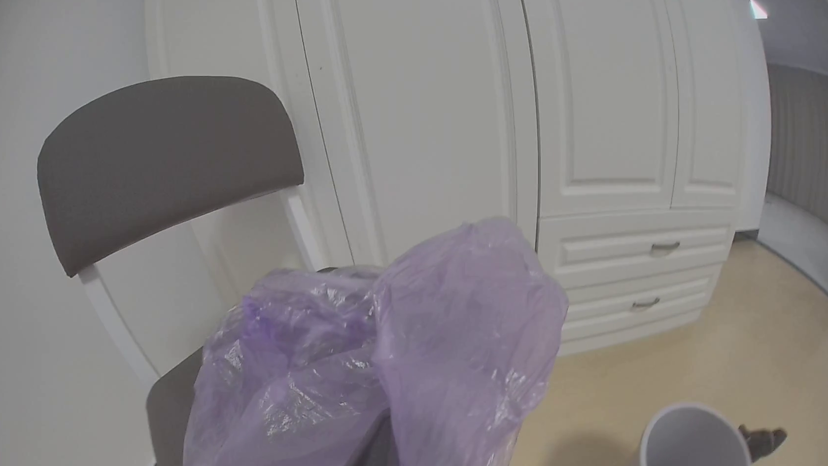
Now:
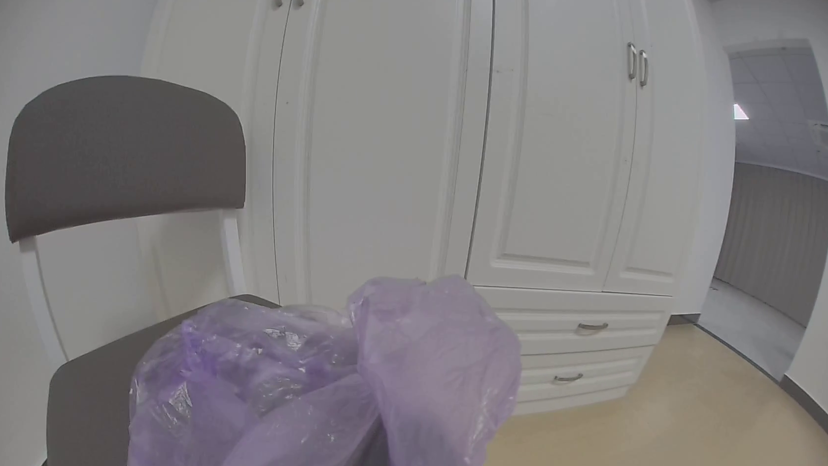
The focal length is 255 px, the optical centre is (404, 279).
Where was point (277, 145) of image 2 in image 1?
[321, 112]
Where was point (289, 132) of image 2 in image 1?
[331, 96]
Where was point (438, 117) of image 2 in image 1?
[482, 50]
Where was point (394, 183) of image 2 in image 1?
[452, 125]
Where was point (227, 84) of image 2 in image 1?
[251, 66]
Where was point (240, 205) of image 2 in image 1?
[300, 181]
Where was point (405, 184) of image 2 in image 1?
[463, 123]
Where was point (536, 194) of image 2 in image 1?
[594, 114]
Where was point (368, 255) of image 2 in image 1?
[438, 203]
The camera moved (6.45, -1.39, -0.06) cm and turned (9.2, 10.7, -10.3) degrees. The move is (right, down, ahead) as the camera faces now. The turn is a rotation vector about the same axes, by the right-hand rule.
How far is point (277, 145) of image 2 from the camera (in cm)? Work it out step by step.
In image 1: (321, 112)
Lens distortion: too large to triangulate
Estimated depth ≈ 41.8 cm
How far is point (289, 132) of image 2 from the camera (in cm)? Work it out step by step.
In image 1: (331, 96)
Lens distortion: too large to triangulate
Estimated depth ≈ 41.2 cm
